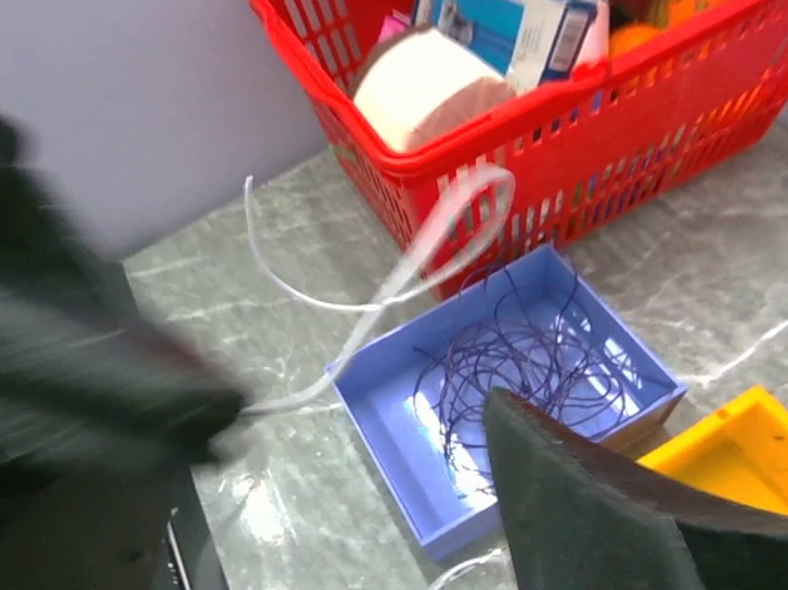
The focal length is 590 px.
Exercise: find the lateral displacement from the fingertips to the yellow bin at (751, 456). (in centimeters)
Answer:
30.7 centimeters right
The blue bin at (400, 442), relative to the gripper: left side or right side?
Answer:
right
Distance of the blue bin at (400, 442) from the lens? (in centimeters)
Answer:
52.1 centimeters
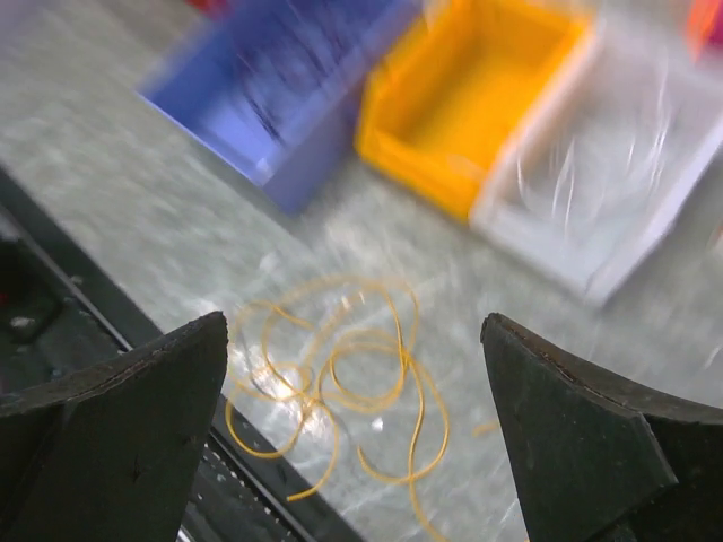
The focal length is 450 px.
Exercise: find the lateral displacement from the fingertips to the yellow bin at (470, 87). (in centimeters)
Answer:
10.2 centimeters right
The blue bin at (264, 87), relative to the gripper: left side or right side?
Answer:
left
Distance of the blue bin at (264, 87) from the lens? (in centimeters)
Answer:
48.0 centimeters
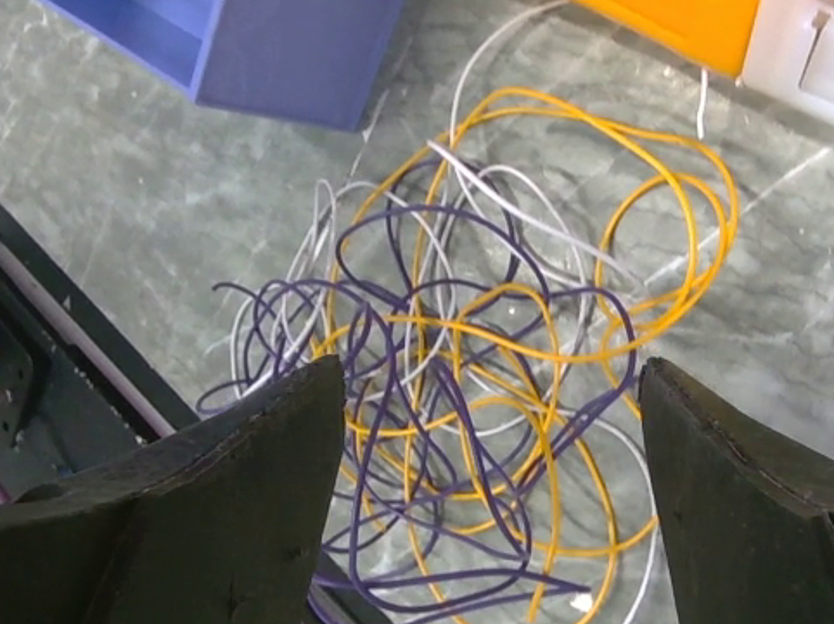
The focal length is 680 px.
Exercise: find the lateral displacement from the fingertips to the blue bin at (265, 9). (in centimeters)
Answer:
7.6 centimeters left
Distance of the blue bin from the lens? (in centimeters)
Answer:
21.7 centimeters
